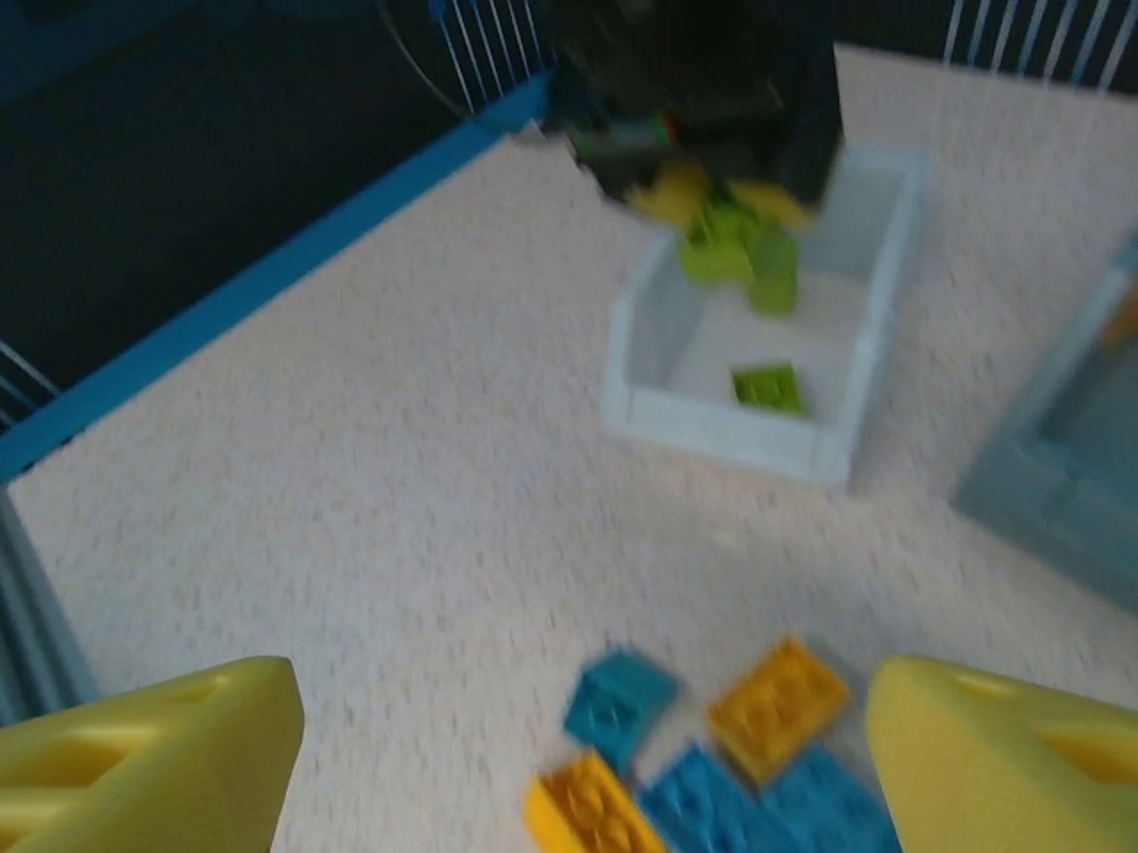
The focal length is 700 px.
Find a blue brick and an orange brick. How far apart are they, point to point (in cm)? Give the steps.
Blue brick: pixel (612, 701), depth ≈ 27.3 cm
Orange brick: pixel (781, 704), depth ≈ 26.4 cm
Difference across the image ≈ 6.4 cm
Depth difference = 27.3 − 26.4 = 0.9 cm
Straight-line distance = √(difference across the image² + depth difference²) = √(6.4² + 0.9²) = 6.5 cm
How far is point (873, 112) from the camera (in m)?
0.520
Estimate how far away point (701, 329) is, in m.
0.417
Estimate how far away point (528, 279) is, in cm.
48.1
